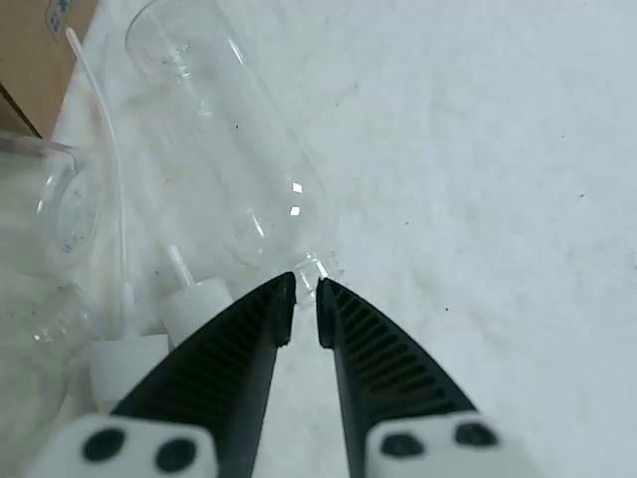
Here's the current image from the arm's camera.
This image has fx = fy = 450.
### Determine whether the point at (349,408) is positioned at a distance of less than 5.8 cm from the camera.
no

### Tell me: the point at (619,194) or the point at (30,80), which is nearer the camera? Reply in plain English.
The nearer to the camera, of the point at (619,194) and the point at (30,80), is the point at (30,80).

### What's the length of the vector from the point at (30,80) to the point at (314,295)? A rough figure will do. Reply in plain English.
The distance separating the point at (30,80) and the point at (314,295) is roughly 12 cm.

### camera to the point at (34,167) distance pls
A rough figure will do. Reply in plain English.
Relative to the camera, the point at (34,167) sits at a depth of 17 cm.

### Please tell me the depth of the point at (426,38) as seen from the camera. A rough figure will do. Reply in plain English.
Seen from the camera, the point at (426,38) lies at a depth of 23 cm.

